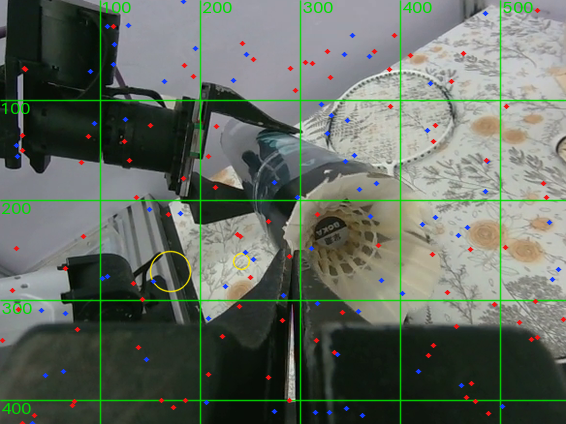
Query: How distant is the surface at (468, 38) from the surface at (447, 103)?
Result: 7.2 inches
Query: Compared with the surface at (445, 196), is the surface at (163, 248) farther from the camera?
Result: yes
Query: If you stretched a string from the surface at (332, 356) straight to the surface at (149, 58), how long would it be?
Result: 25.0 inches
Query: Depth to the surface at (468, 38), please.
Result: 25.8 inches
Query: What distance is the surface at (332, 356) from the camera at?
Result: 1.3 inches
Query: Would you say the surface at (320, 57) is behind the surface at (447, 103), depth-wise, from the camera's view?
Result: yes
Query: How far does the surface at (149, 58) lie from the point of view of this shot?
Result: 22.8 inches
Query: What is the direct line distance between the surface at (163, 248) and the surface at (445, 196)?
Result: 16.4 inches
